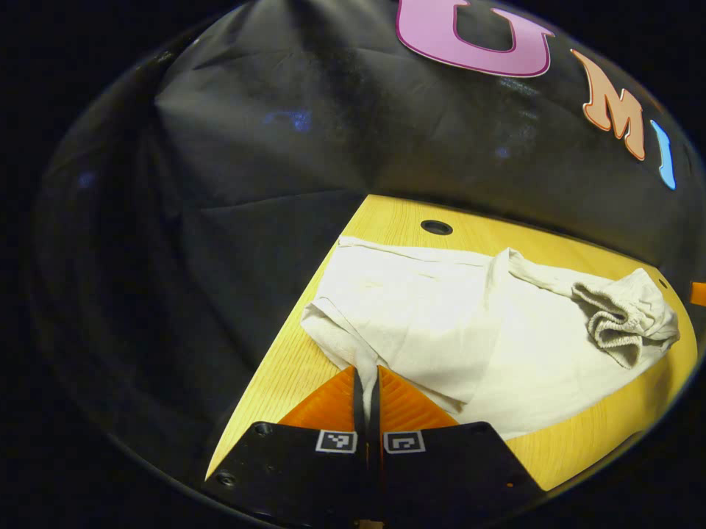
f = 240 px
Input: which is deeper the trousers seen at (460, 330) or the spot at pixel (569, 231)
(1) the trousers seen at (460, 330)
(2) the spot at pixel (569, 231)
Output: (2)
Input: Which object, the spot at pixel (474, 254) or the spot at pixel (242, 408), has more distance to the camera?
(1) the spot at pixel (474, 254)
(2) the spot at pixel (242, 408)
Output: (1)
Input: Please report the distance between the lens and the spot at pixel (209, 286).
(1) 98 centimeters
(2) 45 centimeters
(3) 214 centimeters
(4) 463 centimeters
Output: (2)
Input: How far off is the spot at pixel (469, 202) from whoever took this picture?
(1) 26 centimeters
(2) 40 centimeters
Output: (2)
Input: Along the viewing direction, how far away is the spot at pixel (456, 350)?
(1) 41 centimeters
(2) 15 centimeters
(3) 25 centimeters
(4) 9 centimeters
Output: (2)
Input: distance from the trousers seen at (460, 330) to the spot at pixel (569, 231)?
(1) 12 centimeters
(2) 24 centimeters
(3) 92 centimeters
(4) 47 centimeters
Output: (4)
